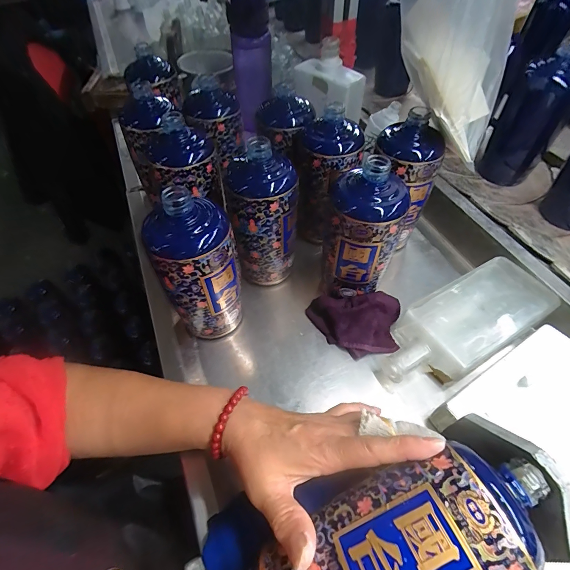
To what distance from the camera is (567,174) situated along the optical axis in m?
0.457

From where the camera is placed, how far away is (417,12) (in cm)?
35.2

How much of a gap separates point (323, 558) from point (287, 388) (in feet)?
0.610

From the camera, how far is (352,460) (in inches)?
9.08

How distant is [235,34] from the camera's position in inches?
23.85

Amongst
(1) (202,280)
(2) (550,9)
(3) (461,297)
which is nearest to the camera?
(1) (202,280)

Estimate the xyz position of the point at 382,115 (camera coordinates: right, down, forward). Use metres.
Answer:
(0.167, -0.290, 0.564)

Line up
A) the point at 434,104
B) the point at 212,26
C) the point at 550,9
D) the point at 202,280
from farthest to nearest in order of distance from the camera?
the point at 212,26
the point at 550,9
the point at 434,104
the point at 202,280

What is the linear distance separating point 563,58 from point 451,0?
0.245 m

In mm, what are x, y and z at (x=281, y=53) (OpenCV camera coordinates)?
(-7, -510, 729)

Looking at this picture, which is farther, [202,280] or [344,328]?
[344,328]

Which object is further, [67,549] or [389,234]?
[389,234]

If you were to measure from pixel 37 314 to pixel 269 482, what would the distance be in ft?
3.498

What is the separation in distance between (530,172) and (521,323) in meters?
0.322

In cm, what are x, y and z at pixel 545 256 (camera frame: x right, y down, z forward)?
(35.4, -3.9, 44.8)

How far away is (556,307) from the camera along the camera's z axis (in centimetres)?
39.0

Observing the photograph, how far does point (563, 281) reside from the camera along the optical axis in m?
0.412

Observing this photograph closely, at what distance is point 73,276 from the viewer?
109.3cm

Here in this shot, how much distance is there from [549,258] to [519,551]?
0.398m

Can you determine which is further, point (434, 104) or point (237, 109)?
point (237, 109)

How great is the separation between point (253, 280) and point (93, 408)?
9.26 inches

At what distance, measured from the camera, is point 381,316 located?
1.316 ft

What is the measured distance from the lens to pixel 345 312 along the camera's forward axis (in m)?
0.386
